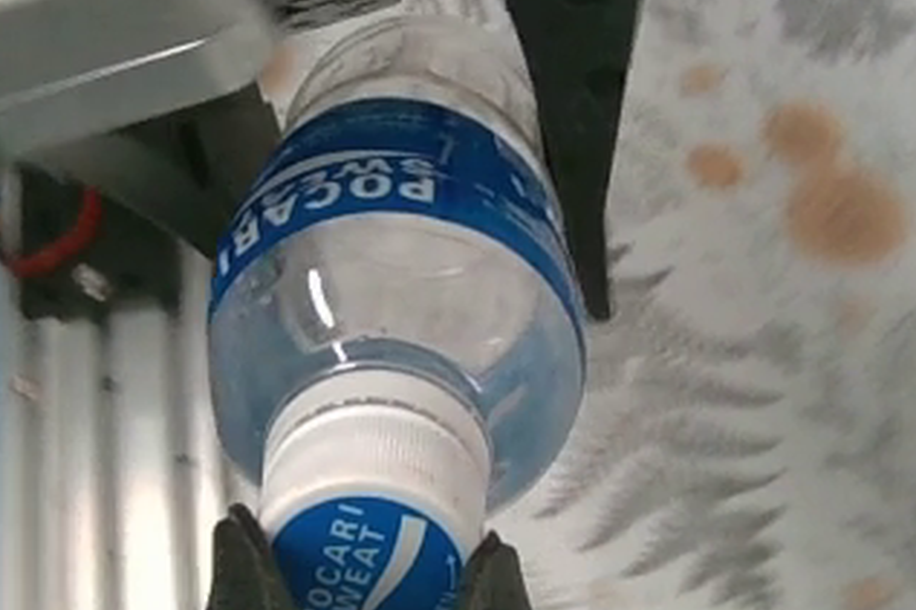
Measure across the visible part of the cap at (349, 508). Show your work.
Real size ≈ 2.7 cm
Edges: (260, 497), (480, 525)
Size in the image = √((480 - 260)² + (525 - 497)²) = 222 px
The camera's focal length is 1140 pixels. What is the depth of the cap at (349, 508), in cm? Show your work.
Depth = focal length × real size / size in the image = 1140 × 2.7 / 222 = 13.9 cm
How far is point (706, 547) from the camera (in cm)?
40.6
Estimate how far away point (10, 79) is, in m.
0.127
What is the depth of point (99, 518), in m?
0.440
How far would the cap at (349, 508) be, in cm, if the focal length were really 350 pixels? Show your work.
Depth = focal length × real size / size in the image = 350 × 2.7 / 222 = 4.3 cm
